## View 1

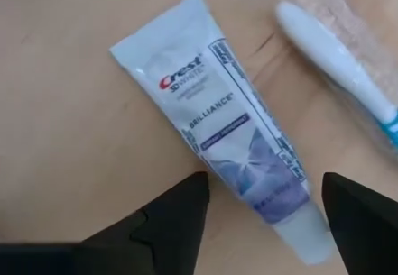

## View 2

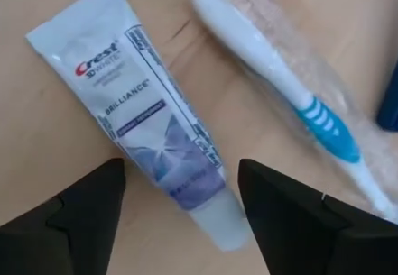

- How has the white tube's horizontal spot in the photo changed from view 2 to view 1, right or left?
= right
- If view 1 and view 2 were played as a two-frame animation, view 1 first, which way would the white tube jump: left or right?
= left
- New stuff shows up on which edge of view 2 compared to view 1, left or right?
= right
